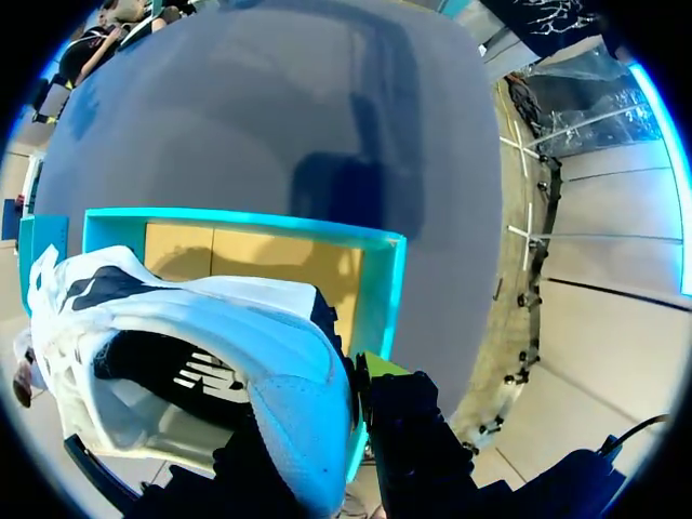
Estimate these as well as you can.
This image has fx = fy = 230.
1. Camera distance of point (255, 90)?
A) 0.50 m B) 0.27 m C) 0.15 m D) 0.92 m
B
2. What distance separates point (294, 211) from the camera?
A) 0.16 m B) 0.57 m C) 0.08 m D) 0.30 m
D
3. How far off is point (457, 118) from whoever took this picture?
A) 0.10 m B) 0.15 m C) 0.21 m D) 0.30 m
D
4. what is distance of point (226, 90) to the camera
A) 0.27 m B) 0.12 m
A
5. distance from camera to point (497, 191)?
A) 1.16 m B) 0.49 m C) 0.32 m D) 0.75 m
C
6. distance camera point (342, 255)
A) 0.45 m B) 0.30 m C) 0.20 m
B
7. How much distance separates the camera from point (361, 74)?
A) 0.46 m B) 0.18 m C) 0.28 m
C
